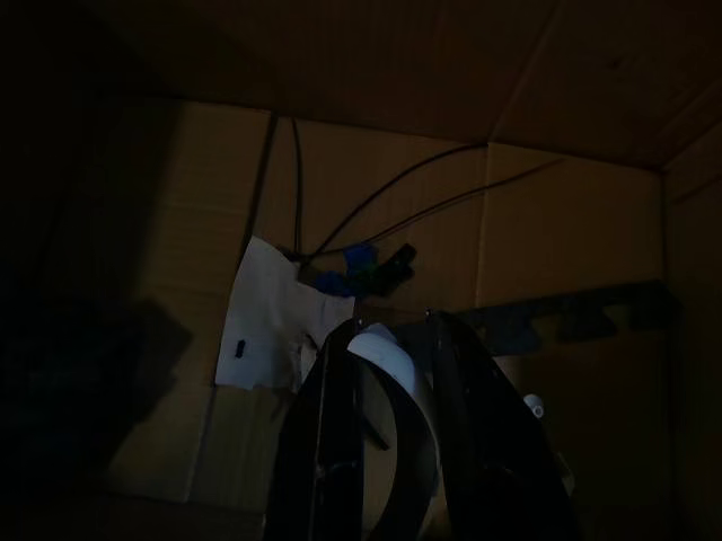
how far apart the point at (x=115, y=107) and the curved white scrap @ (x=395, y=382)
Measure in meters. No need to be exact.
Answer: My estimate is 0.29 m.
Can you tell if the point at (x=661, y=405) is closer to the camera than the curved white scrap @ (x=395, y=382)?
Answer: No.
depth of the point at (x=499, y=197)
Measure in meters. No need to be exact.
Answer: The camera is 0.28 m from the point at (x=499, y=197).
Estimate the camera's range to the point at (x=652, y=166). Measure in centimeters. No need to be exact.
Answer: It's 28 cm away.
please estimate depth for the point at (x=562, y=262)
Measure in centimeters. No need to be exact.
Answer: It's roughly 27 cm from the lens.
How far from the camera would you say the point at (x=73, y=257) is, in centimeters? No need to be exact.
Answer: Maybe 27 cm.
